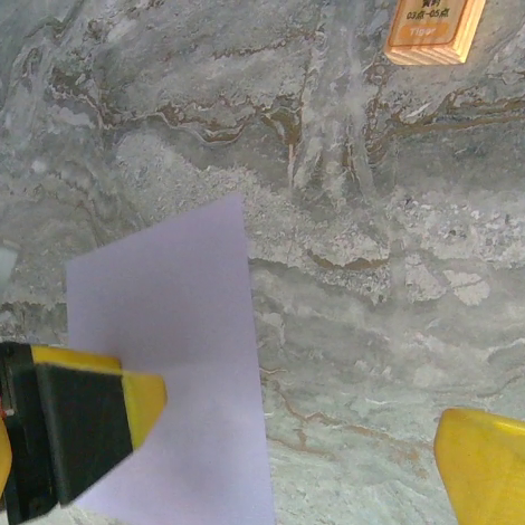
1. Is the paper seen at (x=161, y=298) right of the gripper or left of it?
That's left.
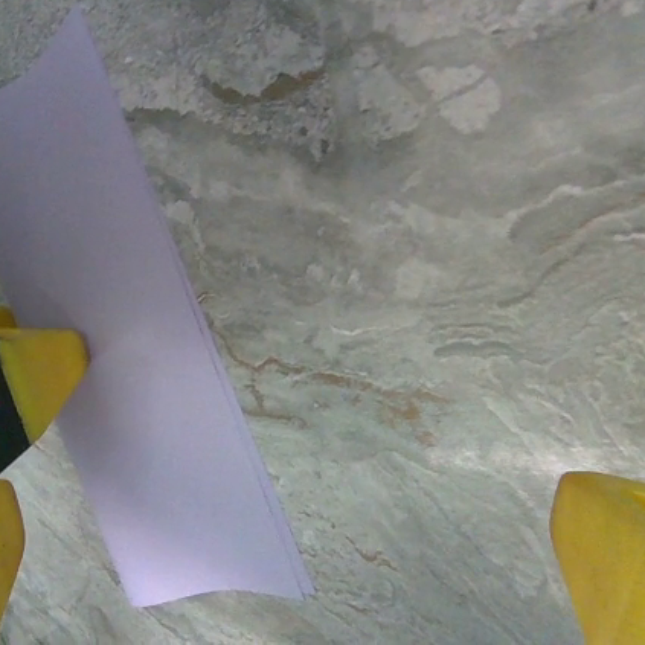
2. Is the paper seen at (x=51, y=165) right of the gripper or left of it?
That's left.
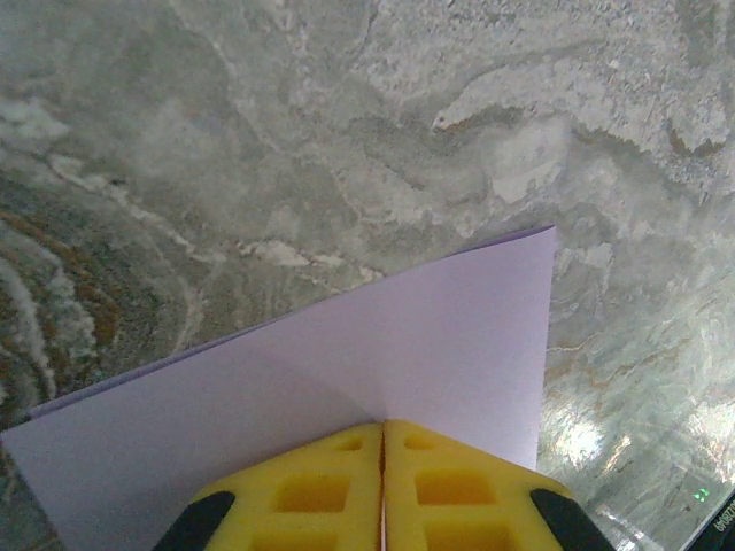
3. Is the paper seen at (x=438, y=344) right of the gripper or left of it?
That's right.
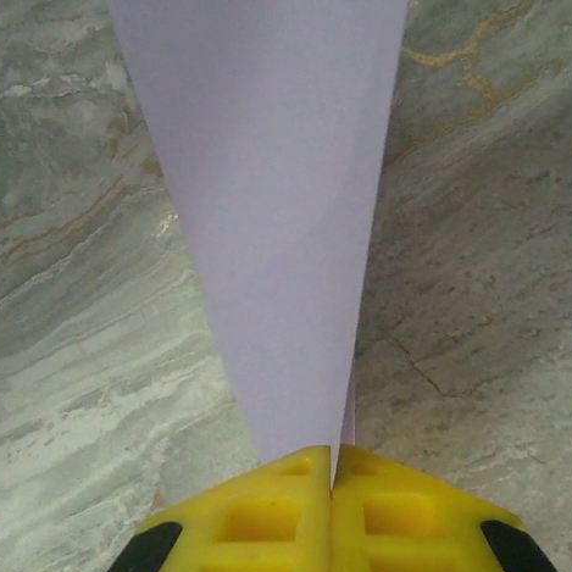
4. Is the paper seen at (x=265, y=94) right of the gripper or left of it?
That's left.
